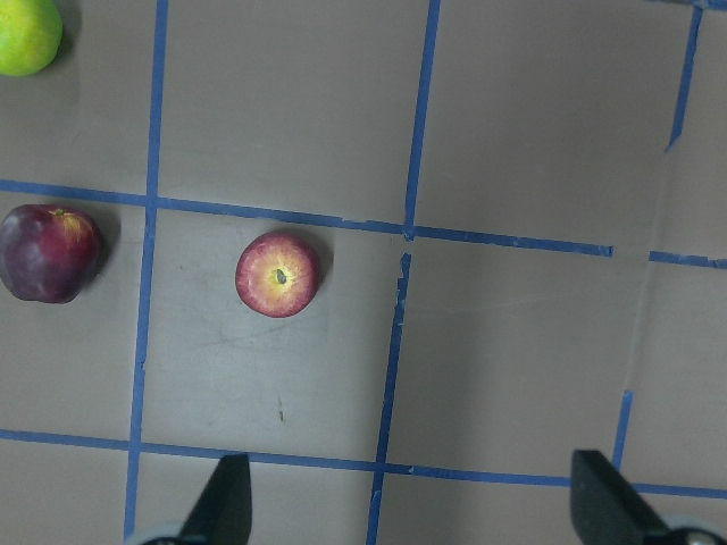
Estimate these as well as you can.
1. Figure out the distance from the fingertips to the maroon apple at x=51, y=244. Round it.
15 inches
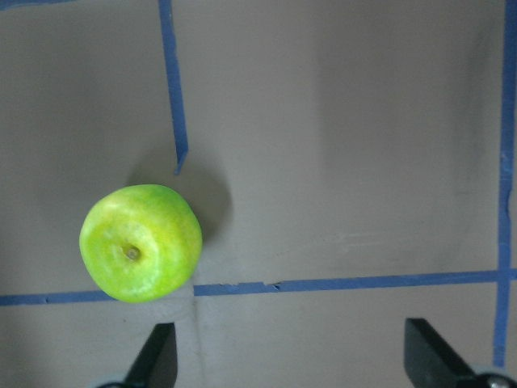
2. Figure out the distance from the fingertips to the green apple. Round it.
5 inches
